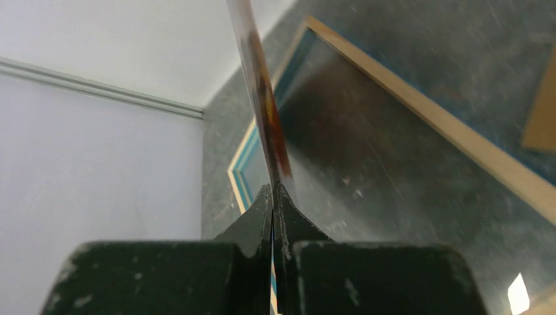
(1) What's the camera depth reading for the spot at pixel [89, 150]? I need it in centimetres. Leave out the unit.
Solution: 71.2
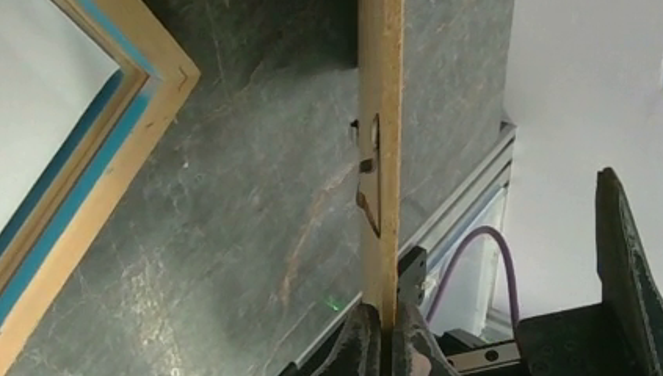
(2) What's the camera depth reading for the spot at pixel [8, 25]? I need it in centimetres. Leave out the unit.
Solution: 22.9
